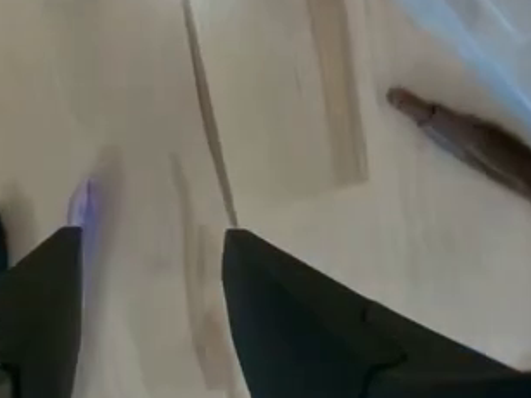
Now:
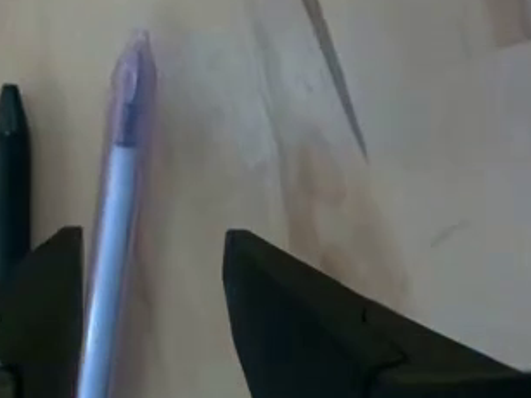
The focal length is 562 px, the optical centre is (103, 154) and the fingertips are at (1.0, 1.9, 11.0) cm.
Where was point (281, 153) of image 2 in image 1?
[185, 256]
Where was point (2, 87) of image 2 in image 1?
out of view
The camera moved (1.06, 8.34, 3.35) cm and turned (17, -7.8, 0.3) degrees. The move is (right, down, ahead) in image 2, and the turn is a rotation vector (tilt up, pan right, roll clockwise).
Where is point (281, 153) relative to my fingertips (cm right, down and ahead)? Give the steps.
In image 1: (185, 256)
Lens distortion: small
With the camera's turn undone = (185, 256) rotated by (-17, 7.8, -0.3) degrees = (281, 450)
Parallax in y = 450 - 153 = 297 px
Pixels from centre = 450 - 154 = 296 px
Depth = (focal length * move down - pixels from centre * move ahead) / parallax = (562 * 8.34 - 296 * 3.35) / 297 = (4687.08 - 991.6) / 297 = 3695.48 / 297 = 12.4 cm
Right of the camera = (x - centre x) * depth / focal length = (281 - 103) * 12.4 / 562 = 3.9 cm
Down from the camera = (y - centre y) * depth / focal length = (153 - 154) * 12.4 / 562 = 0.0 cm
From the fingertips = (right, down, depth) - fingertips = (3.9, 0.0, 12.4) - (1.0, 1.9, 11.0) = (2.9, -1.9, 1.4) cm
If I closed now, would that point be between the fingertips? no
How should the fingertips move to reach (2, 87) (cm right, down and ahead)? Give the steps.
In image 1: out of view, so can't triangulate
Depth: about 13.6 cm
Right of the camera = (x - centre x) * depth / focal length = (2 - 103) * 13.6 / 562 = -2.4 cm
Down from the camera = (y - centre y) * depth / focal length = (87 - 154) * 13.6 / 562 = -1.6 cm
From the fingertips = (right, down, depth) - fingertips = (-2.4, -1.6, 13.6) - (1.0, 1.9, 11.0) = (-3.4, -3.5, 2.6) cm
If I closed now, would that point be between the fingertips? no
